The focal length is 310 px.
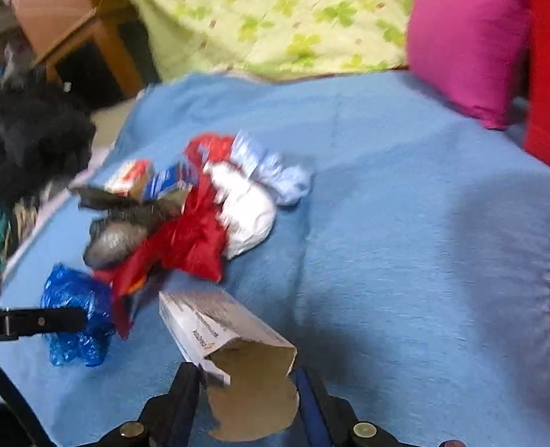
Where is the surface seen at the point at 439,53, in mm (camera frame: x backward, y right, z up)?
(-383, 256, 278)

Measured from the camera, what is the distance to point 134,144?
671mm

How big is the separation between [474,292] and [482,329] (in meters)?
0.029

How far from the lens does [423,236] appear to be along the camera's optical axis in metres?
0.227

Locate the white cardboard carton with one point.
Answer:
(224, 330)

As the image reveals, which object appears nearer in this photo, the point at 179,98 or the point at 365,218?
the point at 365,218

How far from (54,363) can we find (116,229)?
13.9 centimetres

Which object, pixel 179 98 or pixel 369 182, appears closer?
pixel 369 182

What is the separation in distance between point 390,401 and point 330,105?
0.458m

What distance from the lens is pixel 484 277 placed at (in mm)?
184

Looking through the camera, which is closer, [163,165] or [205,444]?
[205,444]

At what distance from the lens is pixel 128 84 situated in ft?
3.222

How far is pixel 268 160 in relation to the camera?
274 mm

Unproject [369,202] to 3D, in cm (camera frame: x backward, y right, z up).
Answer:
(-27.2, 8.4, 2.1)

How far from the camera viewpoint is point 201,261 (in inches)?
8.44

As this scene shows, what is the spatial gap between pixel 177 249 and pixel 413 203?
20.2cm

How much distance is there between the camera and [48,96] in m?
0.795

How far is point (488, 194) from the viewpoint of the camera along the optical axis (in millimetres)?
249
